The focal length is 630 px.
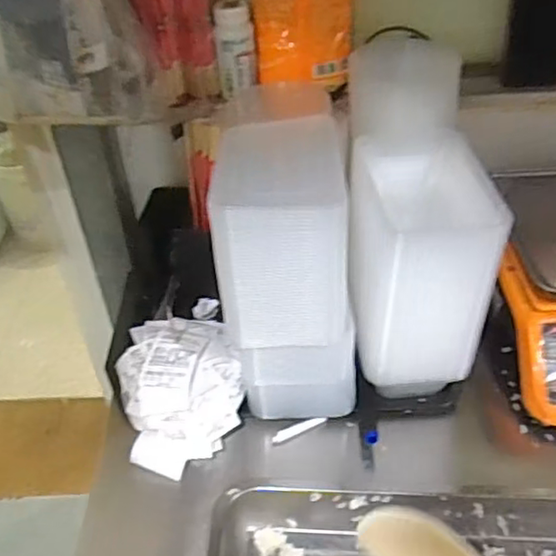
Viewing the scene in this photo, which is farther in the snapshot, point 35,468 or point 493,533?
point 35,468

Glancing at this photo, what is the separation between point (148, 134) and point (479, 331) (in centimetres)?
48.0

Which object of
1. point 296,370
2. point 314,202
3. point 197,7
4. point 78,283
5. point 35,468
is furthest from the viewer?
point 35,468

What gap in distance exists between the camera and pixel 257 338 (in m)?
0.614

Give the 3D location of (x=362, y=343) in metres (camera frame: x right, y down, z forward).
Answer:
(0.090, 0.070, 0.669)

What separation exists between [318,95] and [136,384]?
1.278 ft

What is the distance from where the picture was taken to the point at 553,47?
0.762m

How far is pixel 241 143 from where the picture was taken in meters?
0.611

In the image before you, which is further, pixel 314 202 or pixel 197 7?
pixel 197 7

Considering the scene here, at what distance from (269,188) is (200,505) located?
33.2cm

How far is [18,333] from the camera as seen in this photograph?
2343 millimetres

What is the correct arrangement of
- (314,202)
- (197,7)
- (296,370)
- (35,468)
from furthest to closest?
(35,468)
(197,7)
(296,370)
(314,202)

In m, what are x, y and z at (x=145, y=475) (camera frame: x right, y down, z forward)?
(-0.137, 0.205, 0.647)

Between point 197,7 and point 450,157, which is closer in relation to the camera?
point 450,157

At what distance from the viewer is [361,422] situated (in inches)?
27.41

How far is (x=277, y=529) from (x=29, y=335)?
78.13 inches

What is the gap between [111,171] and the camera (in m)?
0.830

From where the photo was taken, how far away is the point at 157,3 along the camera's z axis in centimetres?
69.9

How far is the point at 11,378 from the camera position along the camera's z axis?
2.208m

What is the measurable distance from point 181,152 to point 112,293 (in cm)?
24.9

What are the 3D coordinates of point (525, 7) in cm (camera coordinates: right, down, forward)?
(29.3, -31.9, 74.9)

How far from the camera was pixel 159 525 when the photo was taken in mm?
621

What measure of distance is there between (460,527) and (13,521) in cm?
126.1
